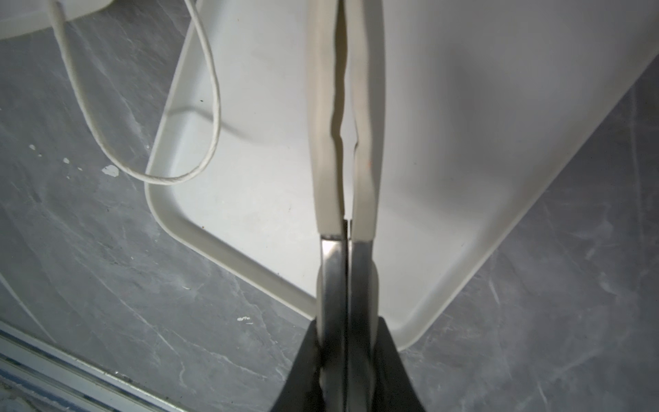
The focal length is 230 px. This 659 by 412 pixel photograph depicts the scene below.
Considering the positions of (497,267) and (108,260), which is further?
(108,260)

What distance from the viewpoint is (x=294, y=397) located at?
5.8cm

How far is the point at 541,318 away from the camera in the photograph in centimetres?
17.3

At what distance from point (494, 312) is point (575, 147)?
11.8 cm

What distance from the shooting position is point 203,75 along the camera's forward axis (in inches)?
5.78

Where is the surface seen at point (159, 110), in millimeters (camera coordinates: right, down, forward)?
(-128, -57, 159)

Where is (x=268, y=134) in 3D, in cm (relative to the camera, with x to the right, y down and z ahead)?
(-5.1, -4.0, 15.3)

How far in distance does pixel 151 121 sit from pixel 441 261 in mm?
225

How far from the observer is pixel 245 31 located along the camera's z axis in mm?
139

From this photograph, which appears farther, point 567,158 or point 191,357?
point 191,357

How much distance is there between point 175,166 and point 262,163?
65mm

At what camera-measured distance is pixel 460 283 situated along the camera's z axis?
15.8cm

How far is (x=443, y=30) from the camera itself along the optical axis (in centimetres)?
13.0

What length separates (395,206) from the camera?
0.158 metres

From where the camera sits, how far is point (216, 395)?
0.223 metres

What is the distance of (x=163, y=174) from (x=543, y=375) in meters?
0.324

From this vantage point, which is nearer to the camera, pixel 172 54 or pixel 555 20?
pixel 555 20
